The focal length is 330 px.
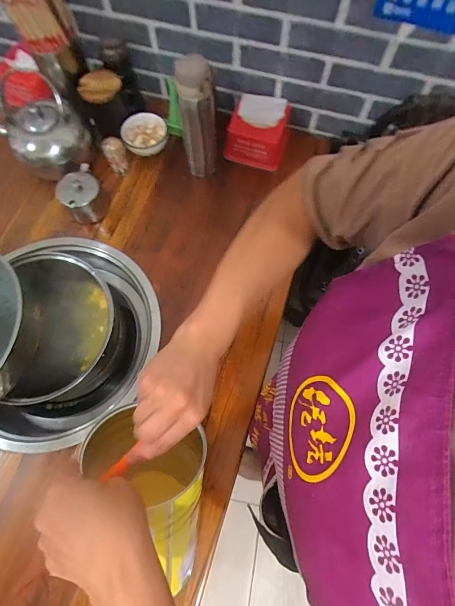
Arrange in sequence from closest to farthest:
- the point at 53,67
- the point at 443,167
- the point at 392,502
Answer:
the point at 392,502 → the point at 443,167 → the point at 53,67

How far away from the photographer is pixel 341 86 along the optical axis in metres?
0.645

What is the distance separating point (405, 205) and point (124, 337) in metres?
0.522

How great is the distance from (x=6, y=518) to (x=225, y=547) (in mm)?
884

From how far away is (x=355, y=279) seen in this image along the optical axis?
0.272 metres

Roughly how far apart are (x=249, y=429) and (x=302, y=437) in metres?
0.316

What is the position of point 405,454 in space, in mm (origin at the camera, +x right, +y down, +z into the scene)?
(97, 83, 182)

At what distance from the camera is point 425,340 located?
19.8 centimetres

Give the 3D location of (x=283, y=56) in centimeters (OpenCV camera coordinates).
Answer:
(10.4, -46.2, 61.9)

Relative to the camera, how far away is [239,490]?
1223mm

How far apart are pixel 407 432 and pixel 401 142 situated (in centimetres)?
22.9

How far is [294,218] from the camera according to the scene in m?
0.330

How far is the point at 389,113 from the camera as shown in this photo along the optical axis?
670 millimetres

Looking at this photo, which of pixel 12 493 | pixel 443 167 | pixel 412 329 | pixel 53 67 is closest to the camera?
pixel 412 329

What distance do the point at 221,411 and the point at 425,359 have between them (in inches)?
16.60

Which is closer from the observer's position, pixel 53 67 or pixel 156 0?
pixel 156 0

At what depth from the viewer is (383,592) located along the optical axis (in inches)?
6.73

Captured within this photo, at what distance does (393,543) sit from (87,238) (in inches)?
26.35

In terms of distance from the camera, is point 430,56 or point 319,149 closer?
point 430,56

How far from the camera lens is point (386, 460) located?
7.52 inches

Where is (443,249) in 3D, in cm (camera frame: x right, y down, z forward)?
(13.0, -3.2, 19.9)

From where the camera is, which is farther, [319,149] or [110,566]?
[319,149]

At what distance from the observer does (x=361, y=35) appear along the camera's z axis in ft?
1.849
